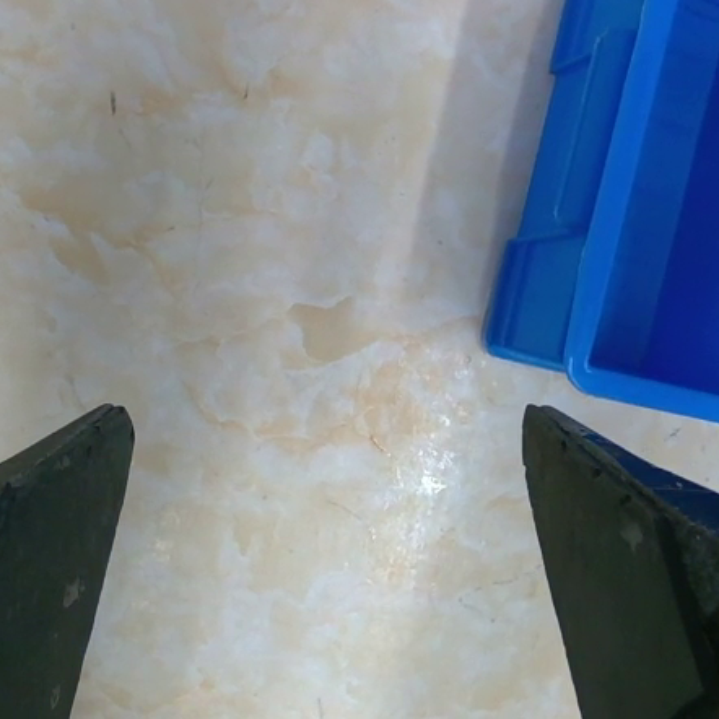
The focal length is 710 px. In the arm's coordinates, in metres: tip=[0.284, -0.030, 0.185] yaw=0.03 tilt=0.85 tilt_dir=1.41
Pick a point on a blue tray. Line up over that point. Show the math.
Blue tray: pixel (701, 18)
Where the gripper would land: (243, 356)
Gap right in the image ≈ 0.222 m
Gap up in the image ≈ 0.163 m
Image right, in the arm's axes = (cos(yaw), sin(yaw)) = (cos(0.03), sin(0.03)) = (1.000, 0.030)
Image up, in the arm's axes = (-sin(yaw), cos(yaw)) = (-0.030, 1.000)
Move = gap right × image right + gap up × image up = 0.222 × (1.000, 0.030) + 0.163 × (-0.030, 1.000) = (0.217, 0.170) m
Goal = tip + move = (0.284, -0.030) + (0.217, 0.170) = (0.501, 0.140) m
Length of the move = √(0.217² + 0.170²) = 0.276 m
Lined up to begin with (within 0.02 m)? 0.276 ≥ 0.02, so no
